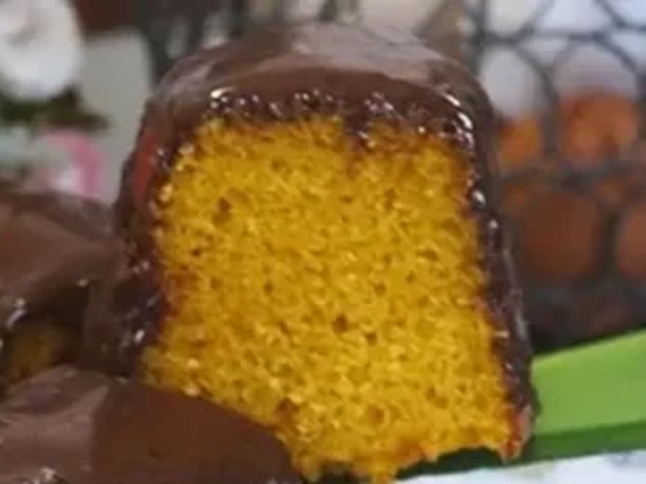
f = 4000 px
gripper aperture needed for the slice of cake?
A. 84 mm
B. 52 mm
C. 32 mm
A.
